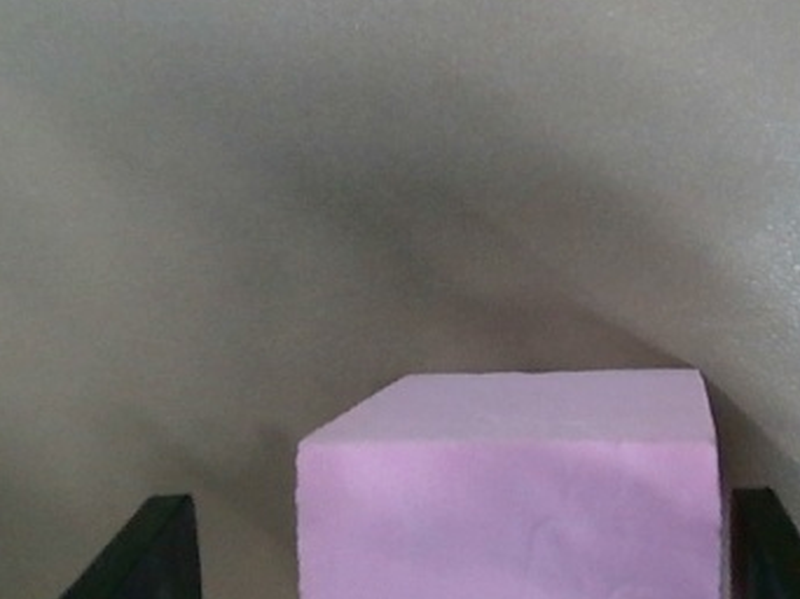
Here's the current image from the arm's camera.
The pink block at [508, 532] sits 5 inches from the camera.
